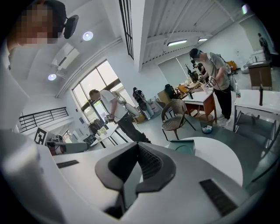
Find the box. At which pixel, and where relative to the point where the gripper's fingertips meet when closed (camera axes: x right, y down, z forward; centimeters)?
[184, 146], offset (25.6, 14.6, 18.4)

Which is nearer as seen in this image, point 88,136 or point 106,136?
point 106,136

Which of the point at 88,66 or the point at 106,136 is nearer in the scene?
the point at 106,136

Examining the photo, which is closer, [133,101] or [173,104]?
[173,104]

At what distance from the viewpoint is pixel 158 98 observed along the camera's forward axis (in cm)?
393.7

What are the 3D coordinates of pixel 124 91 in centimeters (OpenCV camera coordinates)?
(-93.0, -120.6, 406.5)

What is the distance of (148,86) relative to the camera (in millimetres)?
3870

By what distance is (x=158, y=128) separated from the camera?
77.46 inches

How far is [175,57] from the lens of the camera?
3710 millimetres

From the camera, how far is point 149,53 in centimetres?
265.2

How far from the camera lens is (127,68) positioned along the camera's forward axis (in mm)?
3695

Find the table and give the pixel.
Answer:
(218, 161)

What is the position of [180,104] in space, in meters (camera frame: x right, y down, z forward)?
(0.728, -0.101, 1.038)

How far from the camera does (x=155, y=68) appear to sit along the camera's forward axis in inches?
148.09

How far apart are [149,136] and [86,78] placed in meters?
5.65

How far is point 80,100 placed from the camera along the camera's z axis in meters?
4.04

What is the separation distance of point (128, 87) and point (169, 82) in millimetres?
2695

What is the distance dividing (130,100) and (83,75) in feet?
13.45

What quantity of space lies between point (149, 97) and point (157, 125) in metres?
2.20
